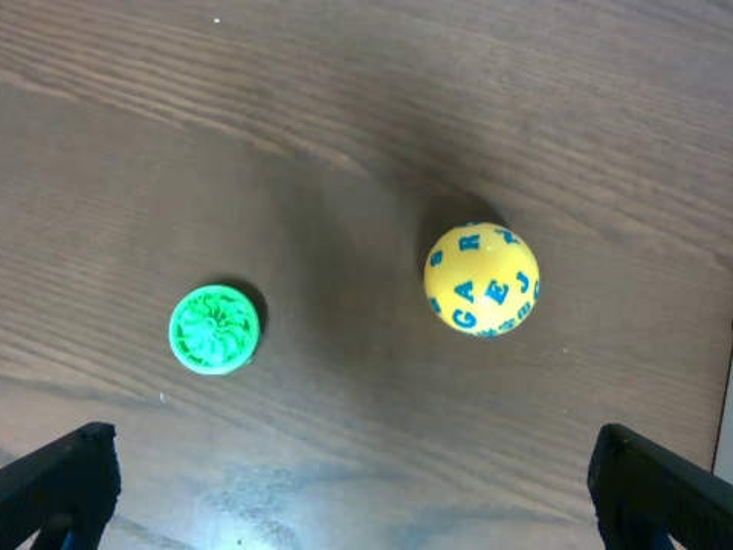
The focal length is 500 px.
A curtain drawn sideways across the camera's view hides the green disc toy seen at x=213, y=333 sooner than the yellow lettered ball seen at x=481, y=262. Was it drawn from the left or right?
Left.
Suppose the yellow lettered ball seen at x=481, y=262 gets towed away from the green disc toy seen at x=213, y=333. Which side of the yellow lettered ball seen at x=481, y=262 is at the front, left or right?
Right.
